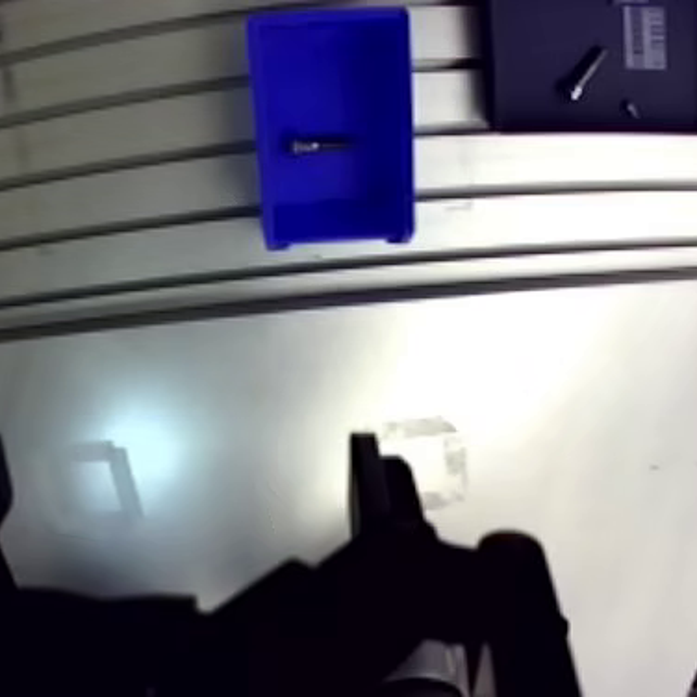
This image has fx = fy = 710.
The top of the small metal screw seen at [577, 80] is 1.8 cm above the table.
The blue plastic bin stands 6.5 cm high.
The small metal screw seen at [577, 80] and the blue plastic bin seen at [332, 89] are 18.5 cm apart.
